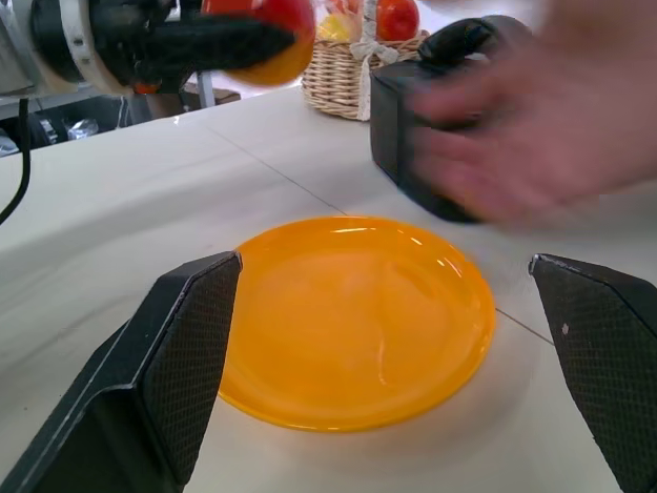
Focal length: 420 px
[request] Is point column 187, row 220 nearer than 0.18m to the camera or not? (yes/no)
[reply] No
[request] Guess how far point column 266, row 172 is from the lens. Report lengths in metres.
[reply] 0.504m
[request] Is point column 375, row 60 or is point column 353, row 333 the farther one from the camera?
[reply] Point column 375, row 60
